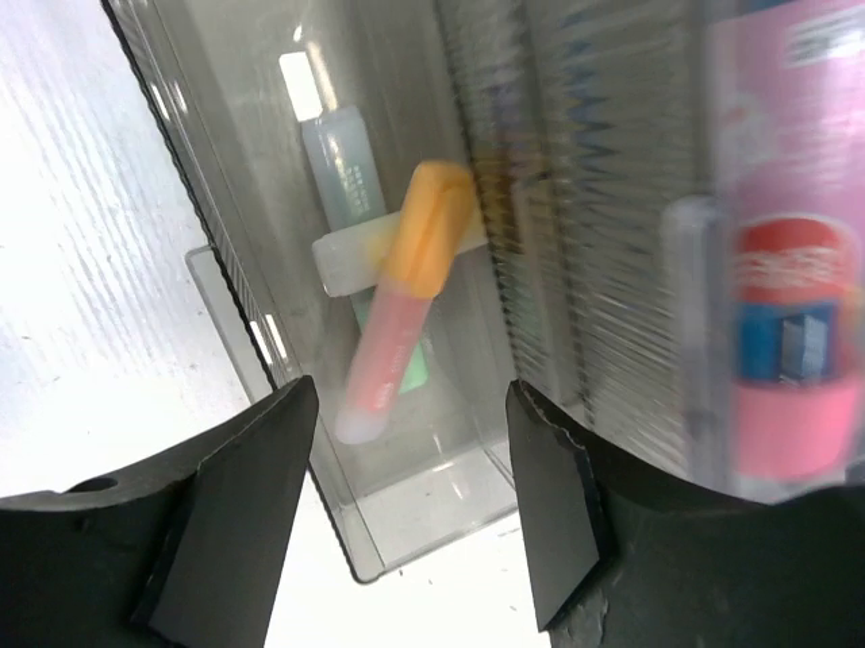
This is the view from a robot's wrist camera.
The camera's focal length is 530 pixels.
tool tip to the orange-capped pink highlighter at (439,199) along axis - 2.6 inches.
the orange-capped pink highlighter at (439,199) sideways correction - Right by 0.3 inches.
